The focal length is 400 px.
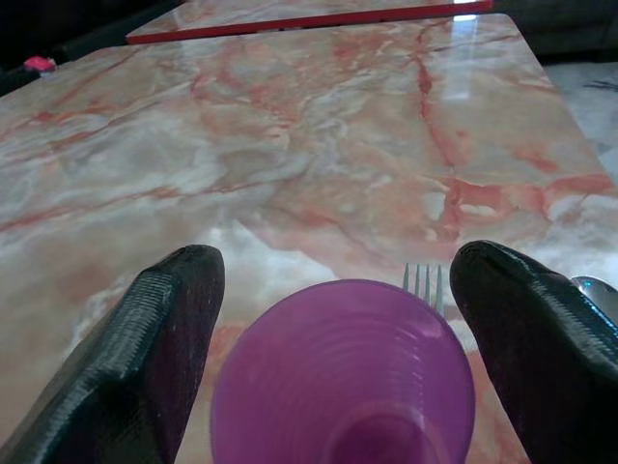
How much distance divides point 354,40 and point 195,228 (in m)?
0.508

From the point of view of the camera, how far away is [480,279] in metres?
0.091

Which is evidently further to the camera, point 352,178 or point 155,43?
point 155,43

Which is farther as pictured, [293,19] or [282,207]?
[293,19]

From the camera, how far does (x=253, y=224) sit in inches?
12.29

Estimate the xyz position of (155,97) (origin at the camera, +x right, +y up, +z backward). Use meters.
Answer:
(-0.233, 0.198, -0.580)

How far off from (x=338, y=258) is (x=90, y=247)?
204mm

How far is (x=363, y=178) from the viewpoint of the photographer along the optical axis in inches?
13.53

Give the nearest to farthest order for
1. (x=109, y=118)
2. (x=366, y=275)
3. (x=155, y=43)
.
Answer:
(x=366, y=275)
(x=109, y=118)
(x=155, y=43)

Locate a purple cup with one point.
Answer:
(343, 377)

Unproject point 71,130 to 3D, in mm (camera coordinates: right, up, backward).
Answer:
(-323, 134, -524)

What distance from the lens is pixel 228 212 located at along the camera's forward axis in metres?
0.331

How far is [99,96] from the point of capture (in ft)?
2.043

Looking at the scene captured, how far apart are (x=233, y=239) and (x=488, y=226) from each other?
0.186 m

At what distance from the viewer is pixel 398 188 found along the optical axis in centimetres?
32.6

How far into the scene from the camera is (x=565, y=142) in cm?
34.8

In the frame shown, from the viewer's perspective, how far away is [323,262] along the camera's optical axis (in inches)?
10.65

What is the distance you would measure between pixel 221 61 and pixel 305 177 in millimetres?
432
